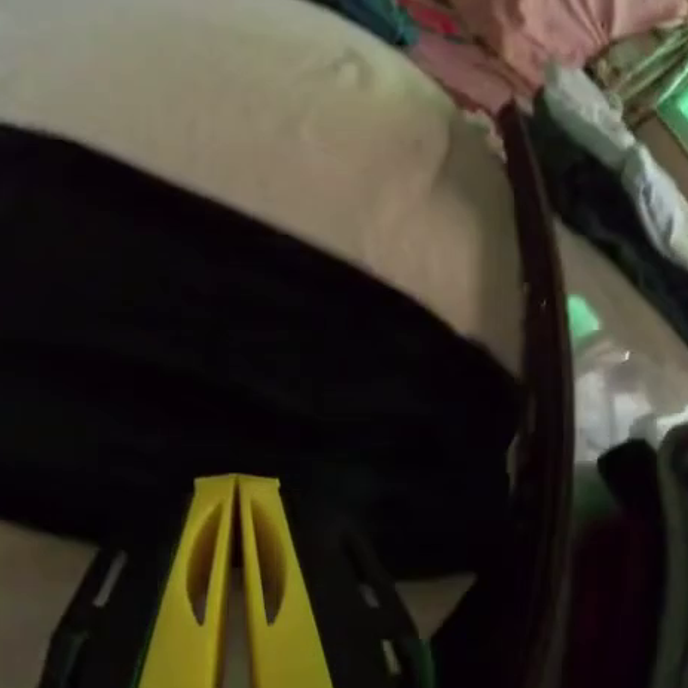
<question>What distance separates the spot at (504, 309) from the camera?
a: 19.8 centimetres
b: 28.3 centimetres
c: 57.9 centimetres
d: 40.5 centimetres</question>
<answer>d: 40.5 centimetres</answer>
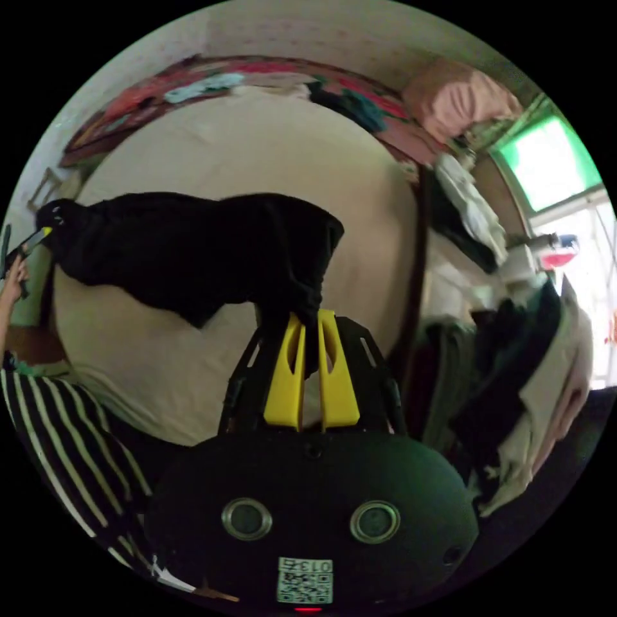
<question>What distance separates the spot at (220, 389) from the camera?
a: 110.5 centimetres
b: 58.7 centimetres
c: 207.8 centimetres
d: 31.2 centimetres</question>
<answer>d: 31.2 centimetres</answer>
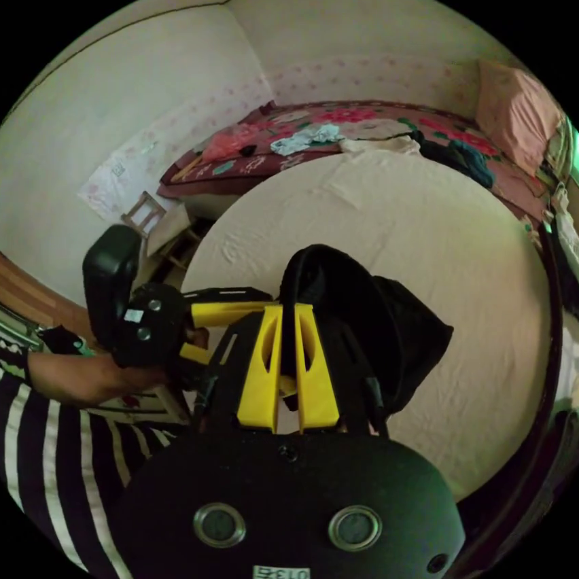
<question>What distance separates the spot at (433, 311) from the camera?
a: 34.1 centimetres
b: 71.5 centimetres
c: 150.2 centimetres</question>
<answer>a: 34.1 centimetres</answer>
